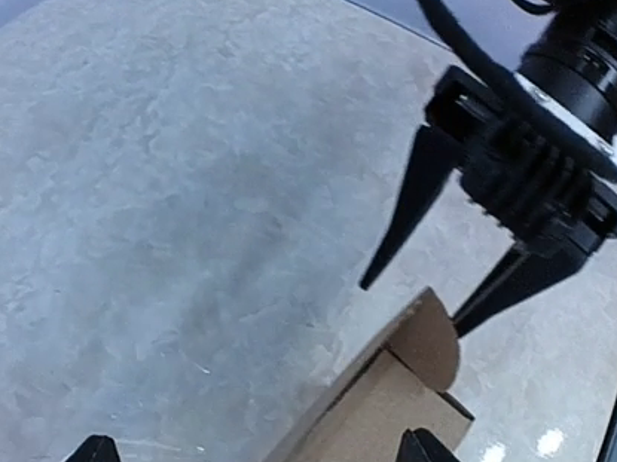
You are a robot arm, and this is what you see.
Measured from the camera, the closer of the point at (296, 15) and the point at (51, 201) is the point at (51, 201).
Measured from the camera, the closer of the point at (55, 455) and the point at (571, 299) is the point at (55, 455).
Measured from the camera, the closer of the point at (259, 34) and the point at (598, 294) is the point at (598, 294).
